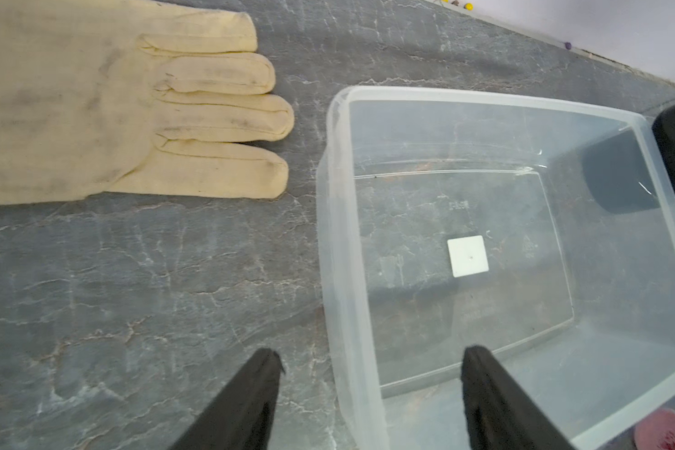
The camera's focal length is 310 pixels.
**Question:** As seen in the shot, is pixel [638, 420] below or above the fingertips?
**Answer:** In the shot, pixel [638, 420] is below the fingertips.

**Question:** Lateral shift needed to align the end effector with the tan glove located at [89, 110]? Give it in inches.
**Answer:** It comes to 6.4 inches left.

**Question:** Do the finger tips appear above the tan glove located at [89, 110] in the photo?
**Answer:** No.

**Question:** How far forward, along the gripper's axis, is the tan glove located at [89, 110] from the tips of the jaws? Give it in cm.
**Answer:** 12.1 centimetres ahead.

